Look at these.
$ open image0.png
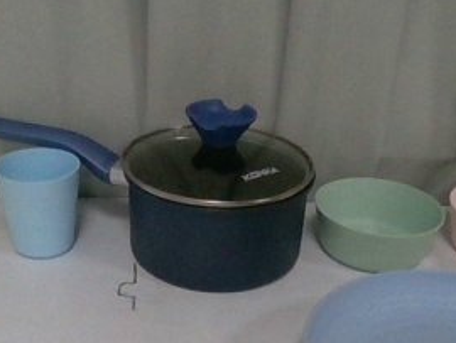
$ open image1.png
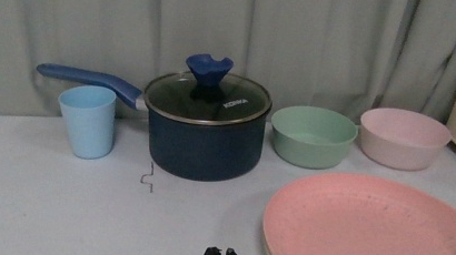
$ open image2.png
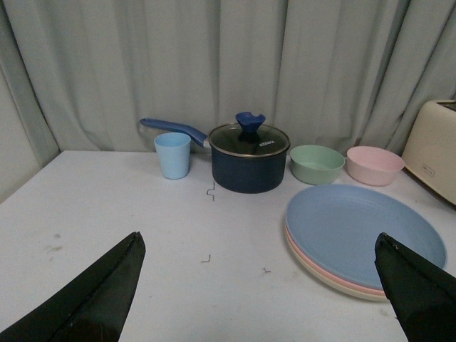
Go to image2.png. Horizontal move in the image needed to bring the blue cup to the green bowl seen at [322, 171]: right.
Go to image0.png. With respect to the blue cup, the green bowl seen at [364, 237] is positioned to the right in the frame.
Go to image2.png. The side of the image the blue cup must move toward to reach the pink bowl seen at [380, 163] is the right.
